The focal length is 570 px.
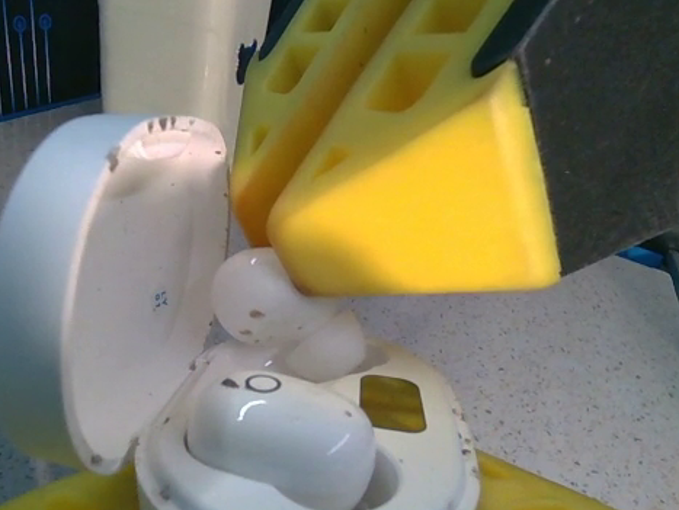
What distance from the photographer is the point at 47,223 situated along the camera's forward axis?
0.045 metres

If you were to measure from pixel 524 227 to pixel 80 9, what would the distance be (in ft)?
2.481

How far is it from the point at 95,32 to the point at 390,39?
0.753 metres

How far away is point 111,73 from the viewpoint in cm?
50.2

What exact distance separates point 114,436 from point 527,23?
65 mm

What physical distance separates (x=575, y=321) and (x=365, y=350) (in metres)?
0.450

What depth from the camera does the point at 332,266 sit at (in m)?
0.082

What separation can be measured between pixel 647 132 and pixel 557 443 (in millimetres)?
317

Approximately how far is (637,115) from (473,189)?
0.028m

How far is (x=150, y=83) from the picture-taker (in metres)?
0.494

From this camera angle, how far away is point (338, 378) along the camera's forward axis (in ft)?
0.257

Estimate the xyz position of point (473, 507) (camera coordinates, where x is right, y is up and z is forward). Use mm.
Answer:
(14, -26, 58)

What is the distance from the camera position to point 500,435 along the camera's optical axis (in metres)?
0.349

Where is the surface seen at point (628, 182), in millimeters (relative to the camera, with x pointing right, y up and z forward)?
(42, 10, 85)

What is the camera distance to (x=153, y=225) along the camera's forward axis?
0.065m

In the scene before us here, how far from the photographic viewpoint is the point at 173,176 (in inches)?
2.72

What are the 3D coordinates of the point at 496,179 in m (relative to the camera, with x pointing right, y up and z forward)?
(0.019, 0.009, 0.071)

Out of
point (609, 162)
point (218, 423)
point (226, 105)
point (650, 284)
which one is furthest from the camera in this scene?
point (650, 284)

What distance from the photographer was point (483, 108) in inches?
2.61

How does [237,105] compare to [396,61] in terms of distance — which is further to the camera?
[237,105]

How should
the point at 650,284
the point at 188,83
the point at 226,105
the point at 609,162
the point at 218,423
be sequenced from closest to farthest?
the point at 218,423, the point at 609,162, the point at 188,83, the point at 226,105, the point at 650,284

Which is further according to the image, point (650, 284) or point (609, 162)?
point (650, 284)

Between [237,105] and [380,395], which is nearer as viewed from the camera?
[380,395]
